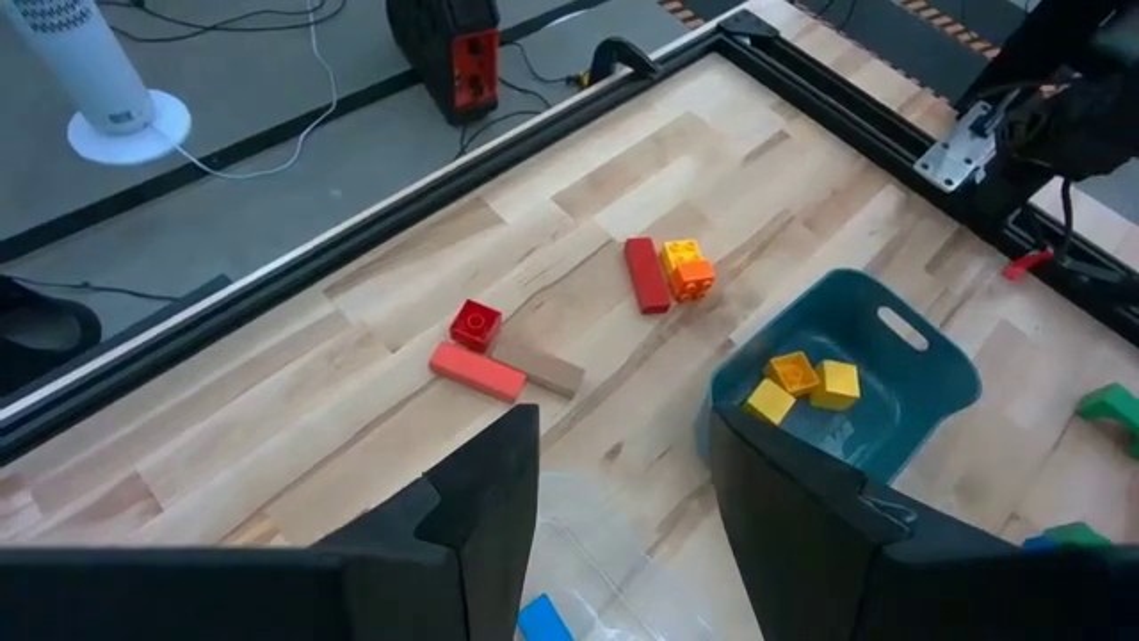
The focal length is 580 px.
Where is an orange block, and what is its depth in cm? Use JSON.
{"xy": [460, 365], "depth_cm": 45.8}
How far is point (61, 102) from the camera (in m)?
1.649
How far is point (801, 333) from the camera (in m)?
0.523
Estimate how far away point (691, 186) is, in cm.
61.1
